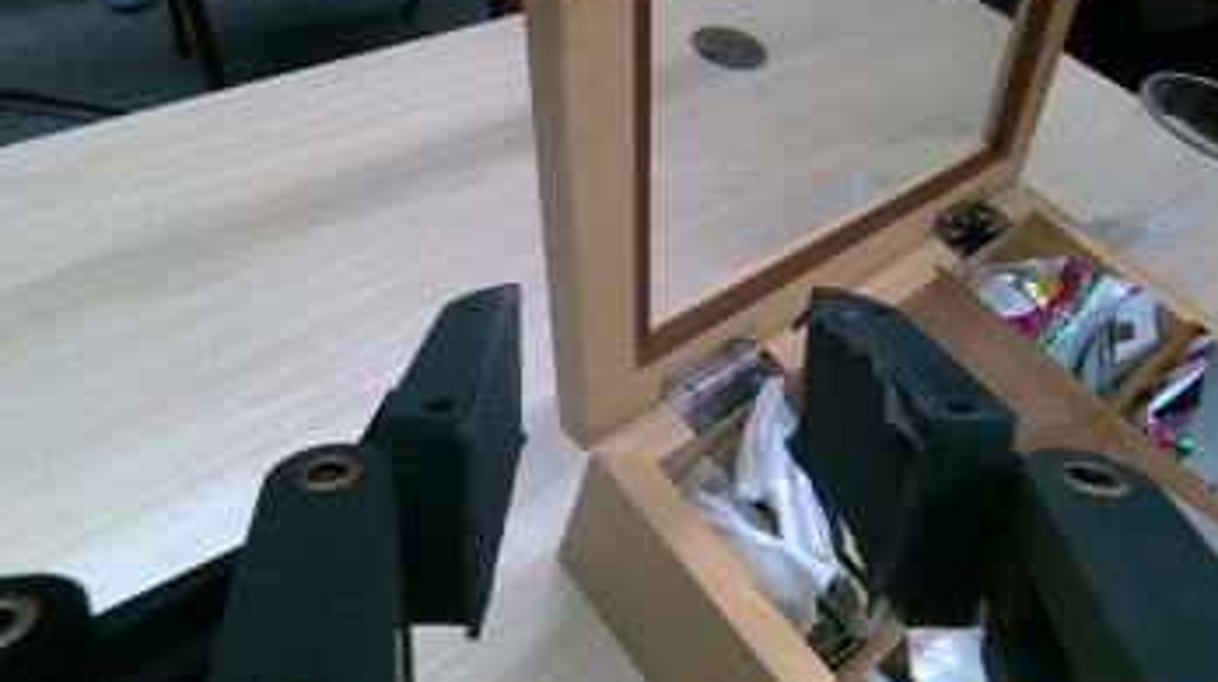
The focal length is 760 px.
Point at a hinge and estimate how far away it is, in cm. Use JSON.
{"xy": [712, 389], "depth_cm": 21.8}
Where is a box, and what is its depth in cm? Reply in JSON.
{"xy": [740, 676], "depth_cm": 18.4}
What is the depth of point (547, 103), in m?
0.148
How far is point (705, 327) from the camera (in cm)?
21.3
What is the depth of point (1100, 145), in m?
0.480
